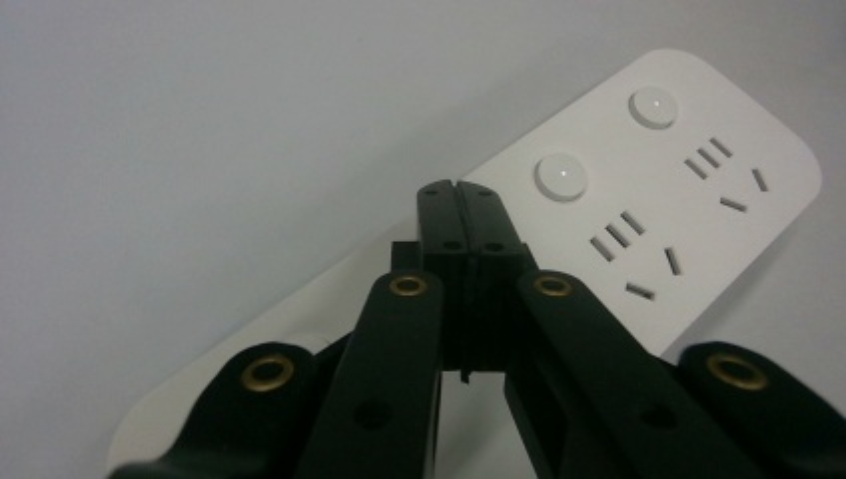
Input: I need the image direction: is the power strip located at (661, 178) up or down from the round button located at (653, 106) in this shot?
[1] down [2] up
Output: [1]
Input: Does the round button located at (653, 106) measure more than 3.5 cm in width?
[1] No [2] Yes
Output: [1]
